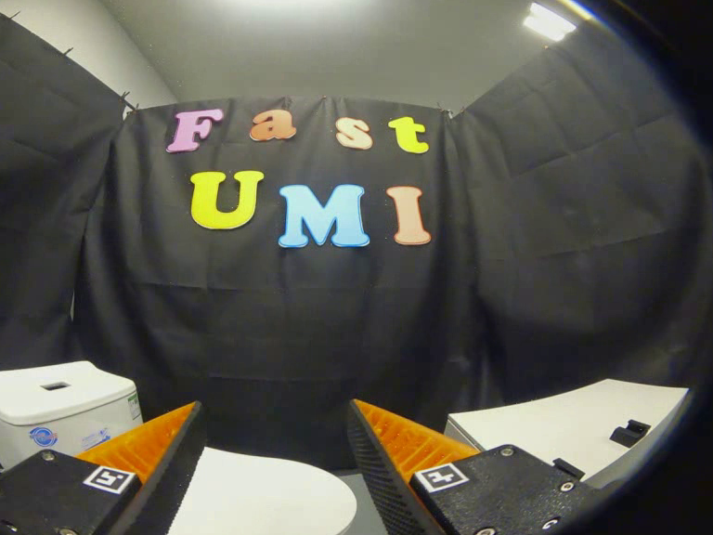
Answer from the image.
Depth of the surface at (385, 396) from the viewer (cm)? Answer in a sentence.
The distance from the camera to the surface at (385, 396) is 117.8 cm.

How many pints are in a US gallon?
8 pints

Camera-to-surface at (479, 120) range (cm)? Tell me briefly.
The camera depth at the surface at (479, 120) is 137.2 cm.

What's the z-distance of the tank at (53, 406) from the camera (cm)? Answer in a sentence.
The range from the camera to the tank at (53, 406) is 25.7 cm.

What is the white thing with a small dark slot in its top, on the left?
It looks like a toilet tank with its lid on.

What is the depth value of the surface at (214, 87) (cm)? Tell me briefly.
The camera depth at the surface at (214, 87) is 228.1 cm.

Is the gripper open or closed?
The gripper is open, with a wide gap between its two fingers.

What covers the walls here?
The walls are covered with black fabric curtains.

